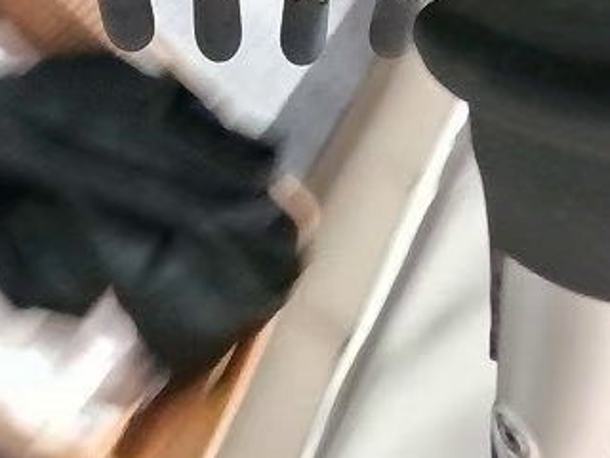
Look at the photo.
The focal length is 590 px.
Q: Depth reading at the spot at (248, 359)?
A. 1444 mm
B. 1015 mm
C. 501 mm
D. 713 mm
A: C
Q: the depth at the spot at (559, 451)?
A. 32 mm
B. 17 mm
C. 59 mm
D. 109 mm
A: D
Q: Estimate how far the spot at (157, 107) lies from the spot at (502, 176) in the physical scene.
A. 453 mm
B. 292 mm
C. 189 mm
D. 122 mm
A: A
